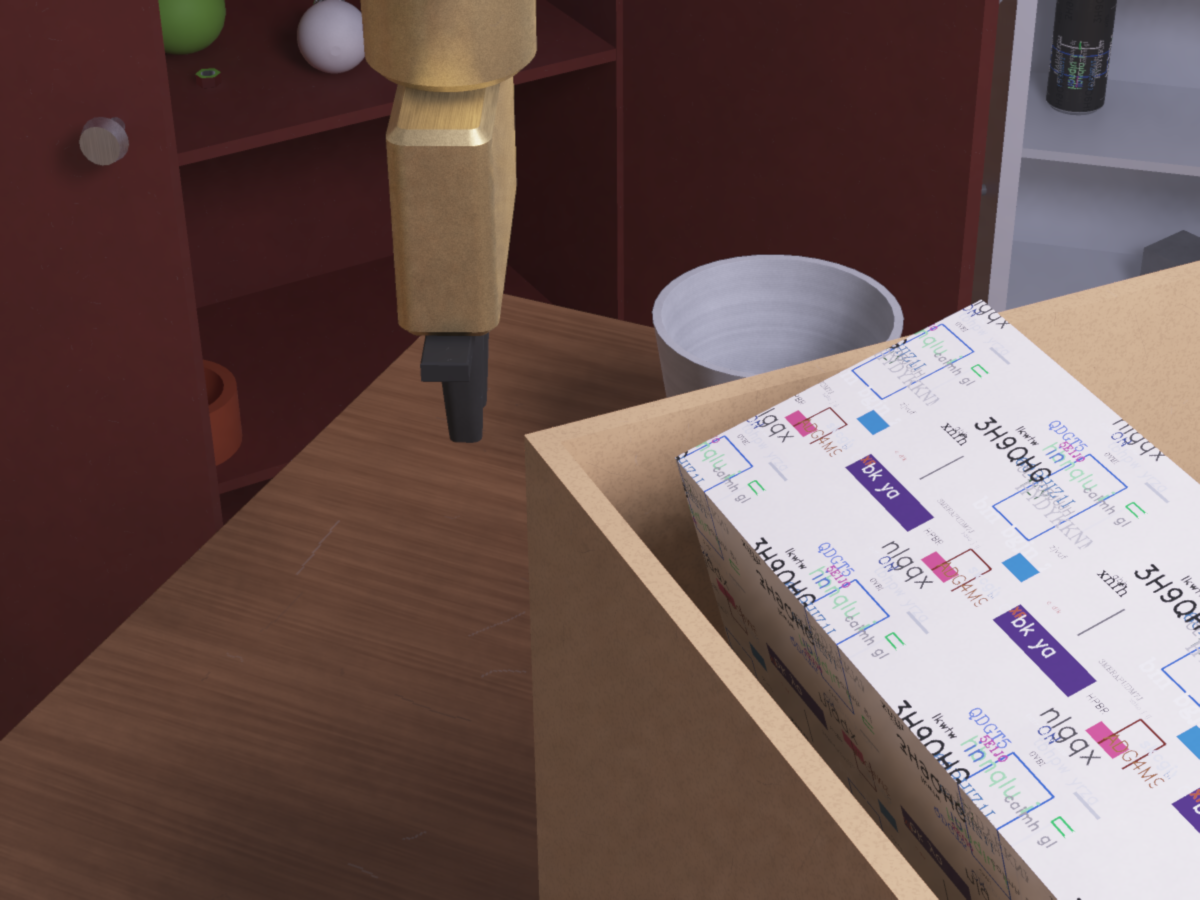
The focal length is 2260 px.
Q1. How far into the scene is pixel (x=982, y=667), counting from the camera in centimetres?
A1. 38.2 cm

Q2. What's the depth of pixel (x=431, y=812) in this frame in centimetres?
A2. 69.5 cm

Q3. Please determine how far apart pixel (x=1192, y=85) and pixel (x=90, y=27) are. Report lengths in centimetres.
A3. 119.7 cm

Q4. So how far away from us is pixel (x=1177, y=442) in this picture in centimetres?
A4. 54.8 cm

